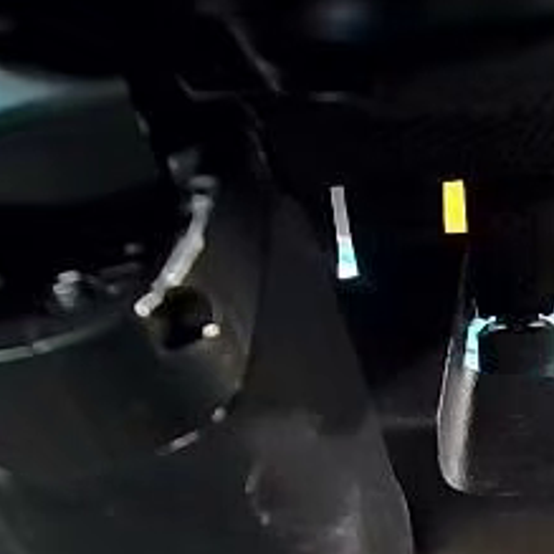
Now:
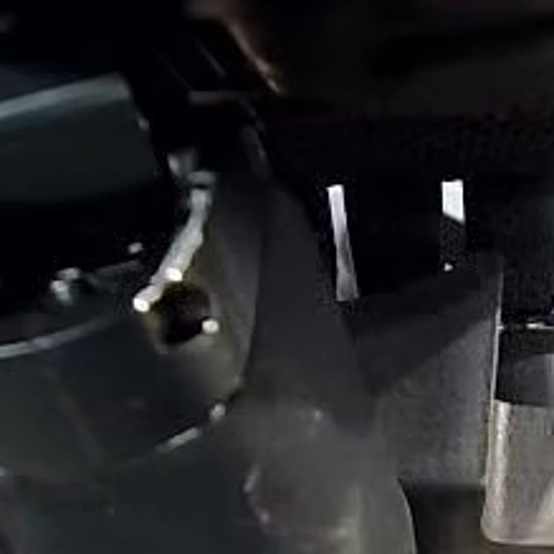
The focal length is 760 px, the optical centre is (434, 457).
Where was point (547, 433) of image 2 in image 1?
moved
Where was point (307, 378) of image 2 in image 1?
on the gripper
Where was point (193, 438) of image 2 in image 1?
on the gripper
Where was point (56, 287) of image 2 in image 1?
on the gripper
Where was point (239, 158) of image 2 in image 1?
on the gripper
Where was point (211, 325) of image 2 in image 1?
on the gripper
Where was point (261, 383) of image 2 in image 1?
on the gripper
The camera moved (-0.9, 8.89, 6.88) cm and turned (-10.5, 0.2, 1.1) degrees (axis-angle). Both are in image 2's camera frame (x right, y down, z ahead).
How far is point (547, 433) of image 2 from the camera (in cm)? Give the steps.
In image 1: it moved, so can't triangulate
Depth ≈ 8.4 cm
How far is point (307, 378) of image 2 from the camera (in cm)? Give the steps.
In image 1: it moves with the camera, so can't triangulate
Depth ≈ 6.4 cm
